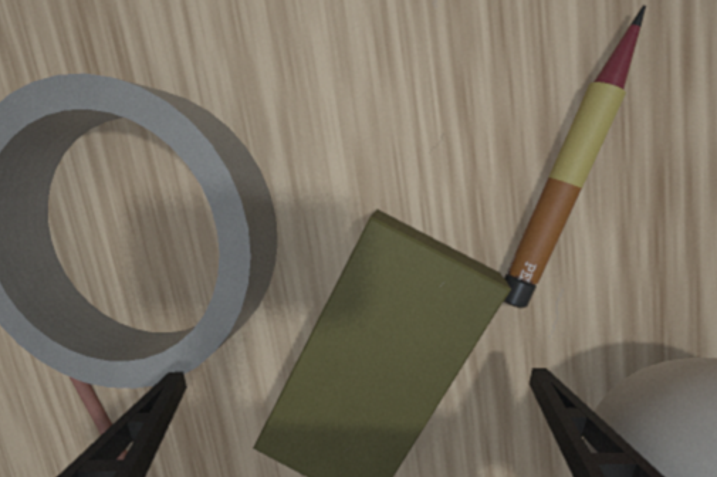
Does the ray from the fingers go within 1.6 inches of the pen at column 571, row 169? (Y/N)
N.
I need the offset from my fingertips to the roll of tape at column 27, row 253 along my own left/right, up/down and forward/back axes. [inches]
4.4 inches left, then 0.8 inches up, then 1.6 inches forward.
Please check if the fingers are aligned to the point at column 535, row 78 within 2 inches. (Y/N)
N.
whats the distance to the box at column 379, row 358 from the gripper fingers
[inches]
0.4 inches.
